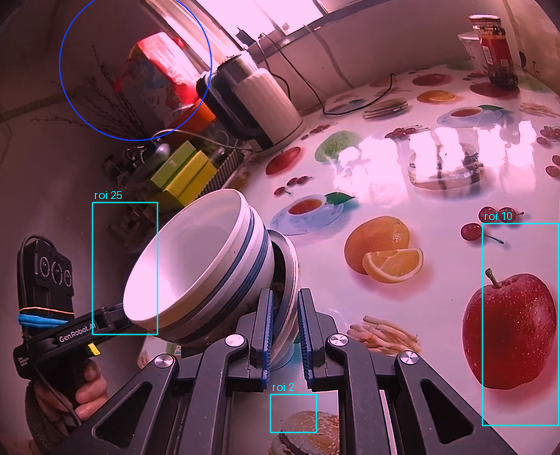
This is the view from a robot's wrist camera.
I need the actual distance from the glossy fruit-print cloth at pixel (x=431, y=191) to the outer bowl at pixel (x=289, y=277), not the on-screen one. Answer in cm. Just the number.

17.5

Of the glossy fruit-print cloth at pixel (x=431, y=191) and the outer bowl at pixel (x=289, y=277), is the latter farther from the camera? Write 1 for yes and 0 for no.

0

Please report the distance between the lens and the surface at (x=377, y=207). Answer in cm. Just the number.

22.7

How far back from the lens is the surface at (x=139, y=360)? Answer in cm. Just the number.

30.2

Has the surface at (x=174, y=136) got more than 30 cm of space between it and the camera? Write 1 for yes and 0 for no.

1

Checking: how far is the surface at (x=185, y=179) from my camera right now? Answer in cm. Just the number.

54.4

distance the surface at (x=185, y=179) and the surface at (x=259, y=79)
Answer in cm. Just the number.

30.4

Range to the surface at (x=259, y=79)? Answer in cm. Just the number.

41.2

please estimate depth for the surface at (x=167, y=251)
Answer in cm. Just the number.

17.3

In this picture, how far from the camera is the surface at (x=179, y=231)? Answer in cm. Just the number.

17.8

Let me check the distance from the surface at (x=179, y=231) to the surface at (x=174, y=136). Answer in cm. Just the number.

54.4

